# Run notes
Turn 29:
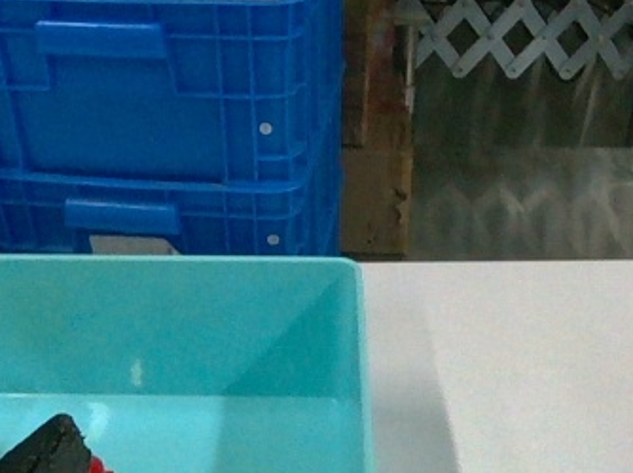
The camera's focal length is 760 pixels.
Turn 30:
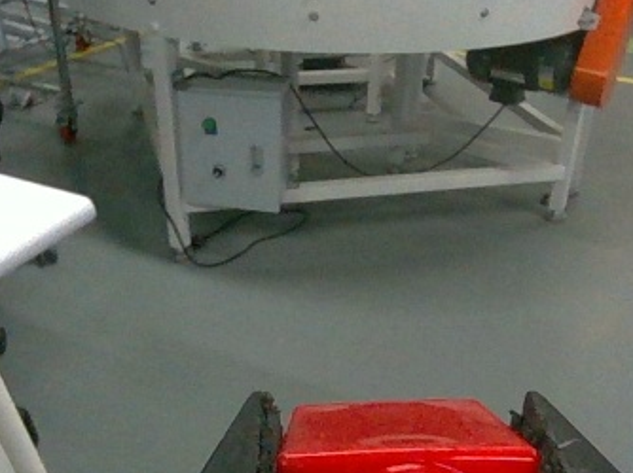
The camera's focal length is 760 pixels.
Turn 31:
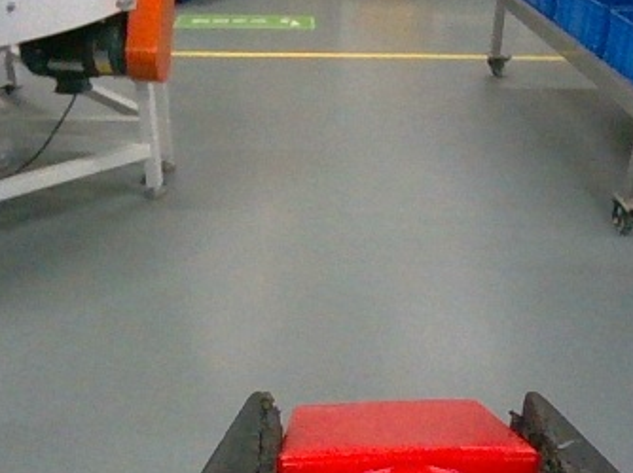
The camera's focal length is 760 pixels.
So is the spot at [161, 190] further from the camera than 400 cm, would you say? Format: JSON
{"estimate": false}
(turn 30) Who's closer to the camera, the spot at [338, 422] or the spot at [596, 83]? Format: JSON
{"estimate": "spot at [338, 422]"}
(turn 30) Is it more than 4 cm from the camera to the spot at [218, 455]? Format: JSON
{"estimate": true}
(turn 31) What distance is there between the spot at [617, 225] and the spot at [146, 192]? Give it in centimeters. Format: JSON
{"estimate_cm": 144.9}
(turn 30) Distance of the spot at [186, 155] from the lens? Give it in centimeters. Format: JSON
{"estimate_cm": 189.7}
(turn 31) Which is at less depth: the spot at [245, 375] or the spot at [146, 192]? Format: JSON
{"estimate": "spot at [245, 375]"}
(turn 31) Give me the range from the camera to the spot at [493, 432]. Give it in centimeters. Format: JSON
{"estimate_cm": 8.8}
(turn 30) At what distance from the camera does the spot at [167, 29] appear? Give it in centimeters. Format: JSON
{"estimate_cm": 172.1}
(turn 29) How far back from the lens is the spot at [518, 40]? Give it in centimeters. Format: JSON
{"estimate_cm": 151.8}
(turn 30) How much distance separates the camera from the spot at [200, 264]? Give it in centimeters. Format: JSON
{"estimate_cm": 205.2}
